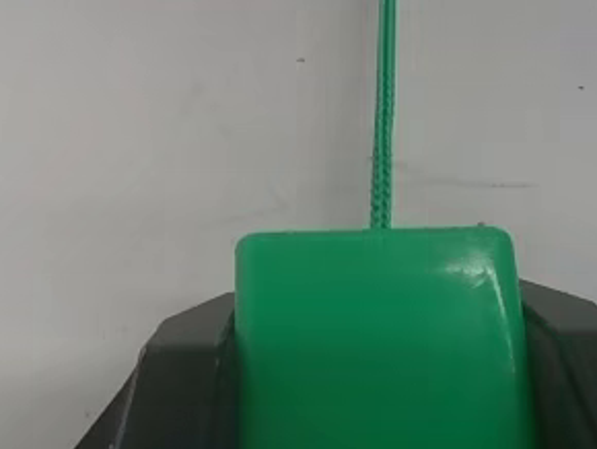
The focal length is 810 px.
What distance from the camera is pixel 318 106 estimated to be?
114mm

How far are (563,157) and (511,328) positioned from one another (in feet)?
0.13

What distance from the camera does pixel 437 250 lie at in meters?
0.08

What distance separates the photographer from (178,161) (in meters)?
0.11

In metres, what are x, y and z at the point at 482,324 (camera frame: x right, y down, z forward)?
(0.018, 0.010, 0.078)

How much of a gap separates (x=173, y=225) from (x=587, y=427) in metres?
0.06

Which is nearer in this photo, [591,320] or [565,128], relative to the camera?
[591,320]

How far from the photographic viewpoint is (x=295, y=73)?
116mm

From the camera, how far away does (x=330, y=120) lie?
4.46 inches

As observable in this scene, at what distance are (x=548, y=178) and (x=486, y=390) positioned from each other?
0.142 feet

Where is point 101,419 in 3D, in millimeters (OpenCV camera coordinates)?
(-17, 17, 70)

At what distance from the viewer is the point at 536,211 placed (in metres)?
0.11

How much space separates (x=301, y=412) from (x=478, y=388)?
0.055 feet

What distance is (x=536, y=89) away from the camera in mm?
113

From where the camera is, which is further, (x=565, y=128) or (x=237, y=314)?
(x=565, y=128)

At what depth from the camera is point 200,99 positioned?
0.379 feet

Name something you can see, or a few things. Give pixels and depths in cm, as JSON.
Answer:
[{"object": "dark green block", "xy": [383, 388], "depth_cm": 7.6}]

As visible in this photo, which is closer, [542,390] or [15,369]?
[542,390]
